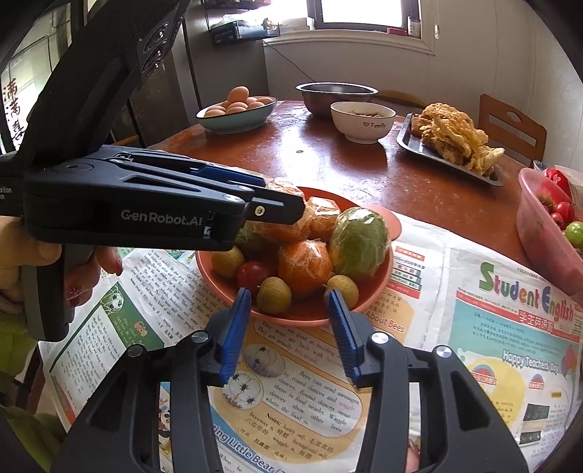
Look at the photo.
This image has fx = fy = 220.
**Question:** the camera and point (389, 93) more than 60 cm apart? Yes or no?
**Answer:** Yes

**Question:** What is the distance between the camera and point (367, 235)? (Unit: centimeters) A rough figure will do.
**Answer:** ~14 cm

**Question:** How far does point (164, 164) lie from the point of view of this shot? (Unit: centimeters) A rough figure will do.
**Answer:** ~12 cm

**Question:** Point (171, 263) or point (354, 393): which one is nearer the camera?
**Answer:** Point (354, 393)

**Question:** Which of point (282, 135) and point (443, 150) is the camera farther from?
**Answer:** Point (282, 135)

